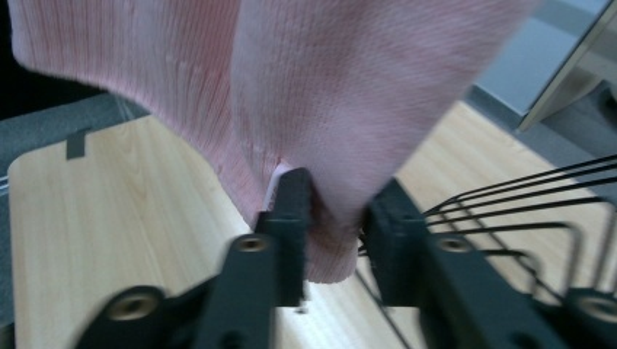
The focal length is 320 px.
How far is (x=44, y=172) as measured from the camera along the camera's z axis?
36.8 cm

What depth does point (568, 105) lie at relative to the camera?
147.2 cm

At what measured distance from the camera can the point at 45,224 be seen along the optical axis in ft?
1.07

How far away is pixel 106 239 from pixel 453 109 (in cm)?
48.8

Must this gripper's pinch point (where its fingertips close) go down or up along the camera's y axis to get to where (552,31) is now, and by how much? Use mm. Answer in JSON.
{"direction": "up", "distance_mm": 520}

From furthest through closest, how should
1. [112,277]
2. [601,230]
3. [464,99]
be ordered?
[464,99] → [601,230] → [112,277]

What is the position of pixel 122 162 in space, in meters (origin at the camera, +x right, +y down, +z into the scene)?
(-0.226, -0.016, 0.384)

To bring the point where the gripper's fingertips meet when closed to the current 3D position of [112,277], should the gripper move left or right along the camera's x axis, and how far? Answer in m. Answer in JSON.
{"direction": "left", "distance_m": 0.193}

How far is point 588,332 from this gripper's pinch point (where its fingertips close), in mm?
74

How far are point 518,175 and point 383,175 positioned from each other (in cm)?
40.3

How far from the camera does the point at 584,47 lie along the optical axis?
1065 mm

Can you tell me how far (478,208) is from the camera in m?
0.37

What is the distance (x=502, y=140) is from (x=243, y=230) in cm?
37.7

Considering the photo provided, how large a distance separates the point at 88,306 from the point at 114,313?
0.954 feet

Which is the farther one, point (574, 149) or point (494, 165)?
point (574, 149)

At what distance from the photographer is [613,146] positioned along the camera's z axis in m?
1.30

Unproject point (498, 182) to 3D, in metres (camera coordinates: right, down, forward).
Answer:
(0.240, 0.009, 0.394)

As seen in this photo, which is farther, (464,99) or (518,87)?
(464,99)

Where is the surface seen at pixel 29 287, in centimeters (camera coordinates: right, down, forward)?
(-25.3, 10.2, 28.6)

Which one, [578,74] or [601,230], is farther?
[578,74]

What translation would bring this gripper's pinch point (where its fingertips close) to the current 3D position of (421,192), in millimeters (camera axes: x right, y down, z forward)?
(128, 13, 265)

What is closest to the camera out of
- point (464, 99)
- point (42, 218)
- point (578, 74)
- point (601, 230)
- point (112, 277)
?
point (112, 277)

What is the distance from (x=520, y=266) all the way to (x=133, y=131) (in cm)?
48.5

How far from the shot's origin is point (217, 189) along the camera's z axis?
14.38 inches

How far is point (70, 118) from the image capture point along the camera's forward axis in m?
1.24

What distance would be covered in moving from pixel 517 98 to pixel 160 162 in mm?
1428

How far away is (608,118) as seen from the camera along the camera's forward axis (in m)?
1.42
